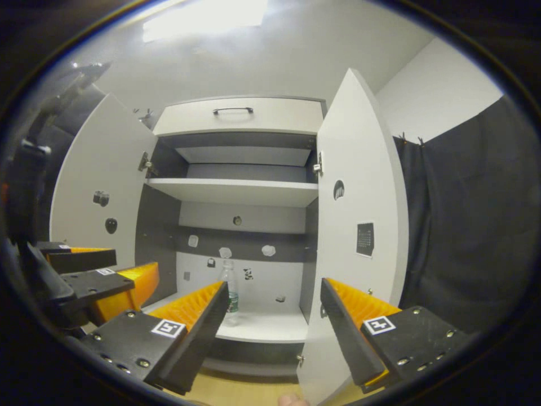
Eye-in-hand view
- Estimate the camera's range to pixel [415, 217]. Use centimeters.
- 69.8 centimeters, roughly.
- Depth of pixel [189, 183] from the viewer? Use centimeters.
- Roughly 41.1 centimeters.
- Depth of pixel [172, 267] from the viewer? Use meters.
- Somewhere near 0.554 meters.
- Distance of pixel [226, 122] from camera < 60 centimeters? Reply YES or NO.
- YES
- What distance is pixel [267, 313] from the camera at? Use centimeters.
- It's roughly 52.0 centimeters from the lens.
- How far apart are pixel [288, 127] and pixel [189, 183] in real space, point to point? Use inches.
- Approximately 11.5 inches.
